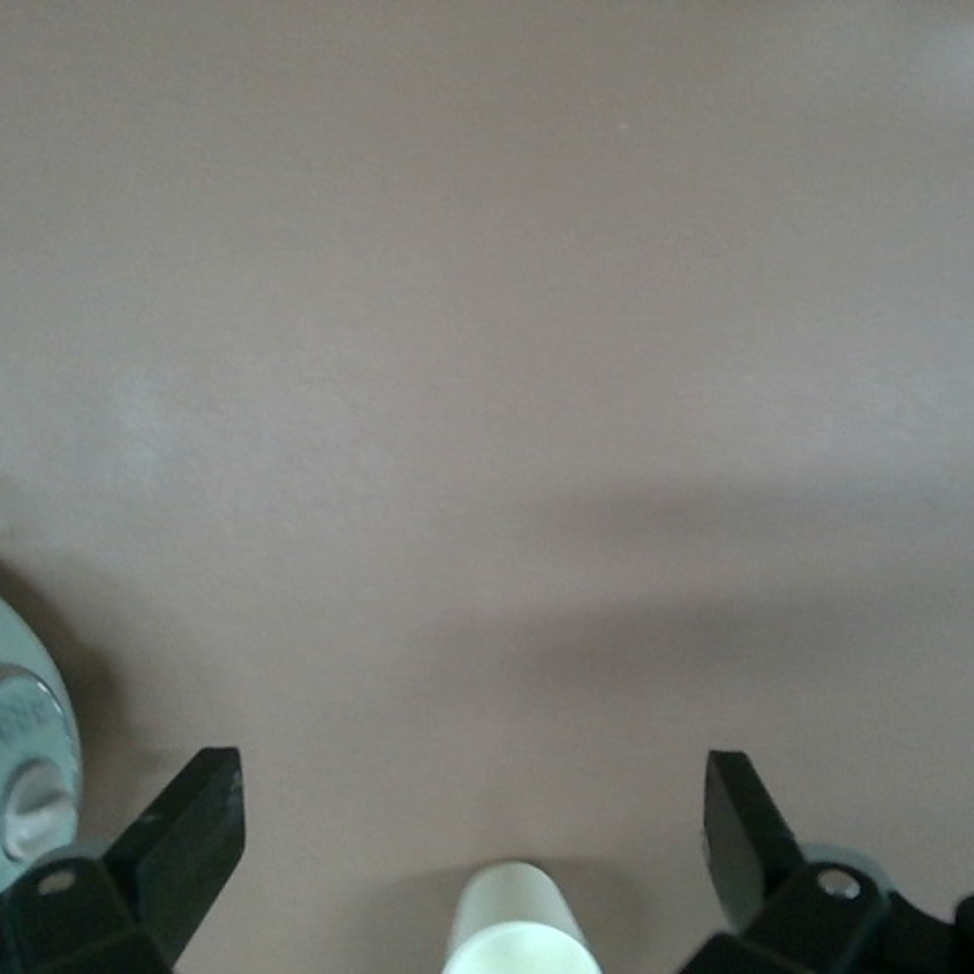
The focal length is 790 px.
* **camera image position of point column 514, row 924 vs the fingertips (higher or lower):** lower
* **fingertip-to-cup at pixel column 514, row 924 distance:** 23.9 cm
